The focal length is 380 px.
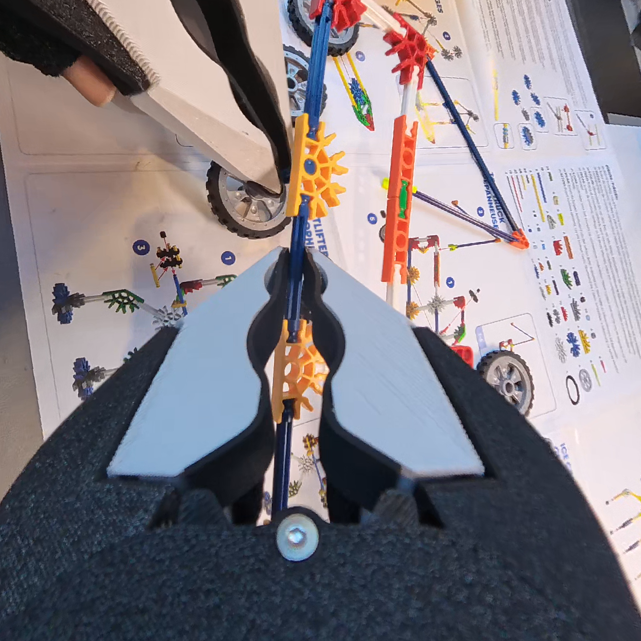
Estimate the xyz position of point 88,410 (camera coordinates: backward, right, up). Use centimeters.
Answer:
(-7.3, -4.5, -1.7)

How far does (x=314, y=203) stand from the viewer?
140mm

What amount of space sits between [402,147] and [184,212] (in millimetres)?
103

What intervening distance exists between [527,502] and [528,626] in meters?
0.019

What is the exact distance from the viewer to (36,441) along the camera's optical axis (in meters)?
0.140

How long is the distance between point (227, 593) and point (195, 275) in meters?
0.142

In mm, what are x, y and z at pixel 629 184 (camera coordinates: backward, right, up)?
(-340, 269, 121)

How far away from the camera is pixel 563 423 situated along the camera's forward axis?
0.888 ft

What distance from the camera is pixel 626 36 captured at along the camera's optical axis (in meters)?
0.382

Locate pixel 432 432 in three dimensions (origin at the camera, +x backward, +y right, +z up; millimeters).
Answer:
(-73, 20, -20)

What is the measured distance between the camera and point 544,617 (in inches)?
1.93

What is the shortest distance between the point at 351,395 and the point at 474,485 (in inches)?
1.01

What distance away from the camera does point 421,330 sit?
0.320ft

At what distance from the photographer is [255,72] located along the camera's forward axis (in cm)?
12.1

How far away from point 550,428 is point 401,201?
0.192 m

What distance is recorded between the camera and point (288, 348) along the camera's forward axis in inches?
5.45

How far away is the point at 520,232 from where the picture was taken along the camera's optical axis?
0.265 meters
